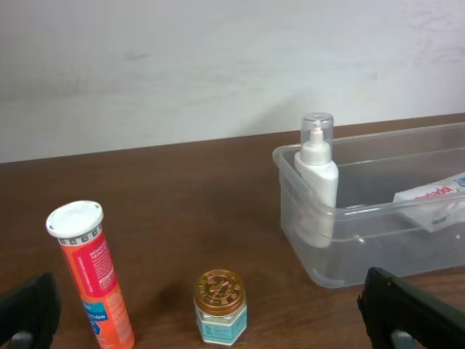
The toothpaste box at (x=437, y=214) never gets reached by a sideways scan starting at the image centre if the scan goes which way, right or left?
left
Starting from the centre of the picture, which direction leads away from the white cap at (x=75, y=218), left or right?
right
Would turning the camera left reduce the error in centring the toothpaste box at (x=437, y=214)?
no
